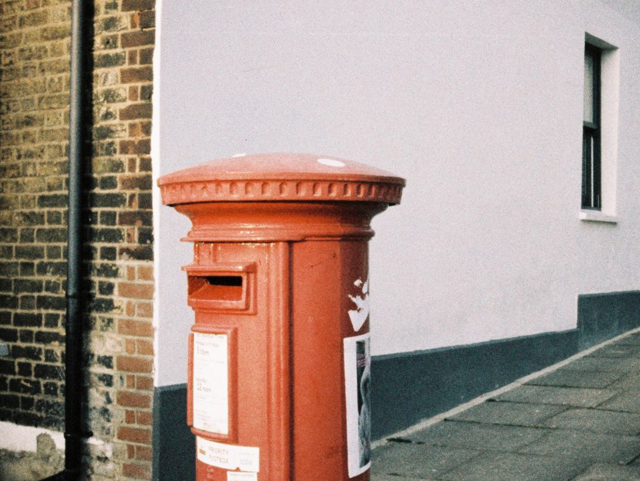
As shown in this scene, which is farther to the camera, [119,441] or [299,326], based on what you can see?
[119,441]

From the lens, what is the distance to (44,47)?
4980 millimetres

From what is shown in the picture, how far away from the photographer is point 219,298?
2578 millimetres

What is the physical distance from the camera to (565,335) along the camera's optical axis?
7.51 metres

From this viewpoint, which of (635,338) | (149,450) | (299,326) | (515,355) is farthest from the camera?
(635,338)

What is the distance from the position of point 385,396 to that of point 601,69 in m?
5.03

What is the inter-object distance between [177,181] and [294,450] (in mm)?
899

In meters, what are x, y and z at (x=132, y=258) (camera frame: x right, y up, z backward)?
(-1.01, -0.10, -4.52)

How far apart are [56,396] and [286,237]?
9.58 feet

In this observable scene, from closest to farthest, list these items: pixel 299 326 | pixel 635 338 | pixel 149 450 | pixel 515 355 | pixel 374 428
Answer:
pixel 299 326 < pixel 149 450 < pixel 374 428 < pixel 515 355 < pixel 635 338

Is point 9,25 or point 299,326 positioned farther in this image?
point 9,25

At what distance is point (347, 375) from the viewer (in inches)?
103

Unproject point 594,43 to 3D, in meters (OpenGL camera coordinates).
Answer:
(2.79, 2.00, -8.53)

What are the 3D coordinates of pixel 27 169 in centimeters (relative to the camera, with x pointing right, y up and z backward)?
(-176, 43, -505)

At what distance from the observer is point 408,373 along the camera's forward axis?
5812 mm

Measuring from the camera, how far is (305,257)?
2537 millimetres

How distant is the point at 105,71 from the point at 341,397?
109 inches

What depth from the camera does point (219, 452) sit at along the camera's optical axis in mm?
2602

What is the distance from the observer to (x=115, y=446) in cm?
457

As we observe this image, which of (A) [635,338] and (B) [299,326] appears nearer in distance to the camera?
(B) [299,326]

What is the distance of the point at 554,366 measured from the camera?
7297 millimetres

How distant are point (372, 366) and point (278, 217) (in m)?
3.17

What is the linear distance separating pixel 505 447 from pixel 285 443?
3089 millimetres
